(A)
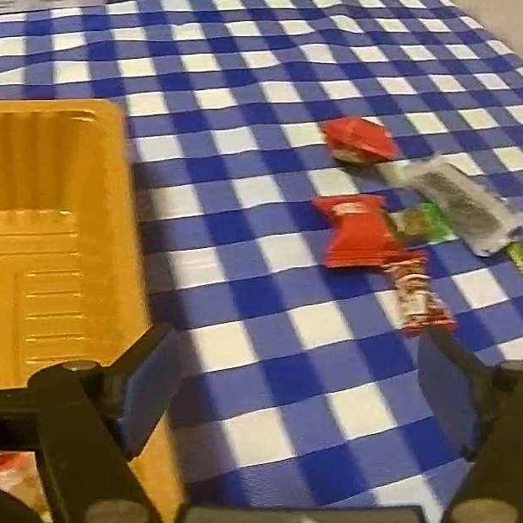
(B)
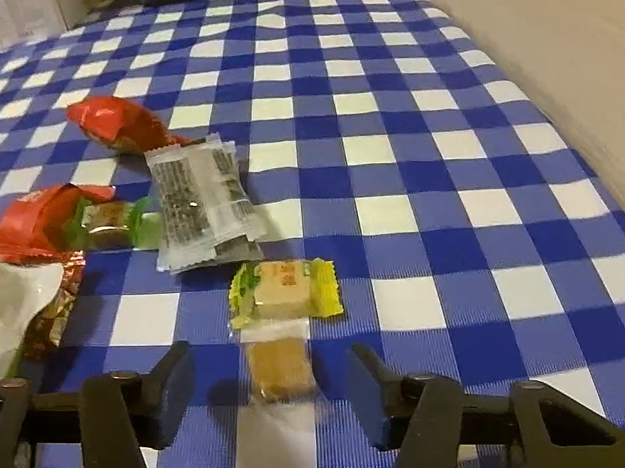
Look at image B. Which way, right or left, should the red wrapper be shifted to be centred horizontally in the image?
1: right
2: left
1

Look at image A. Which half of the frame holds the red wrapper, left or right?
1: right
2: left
1

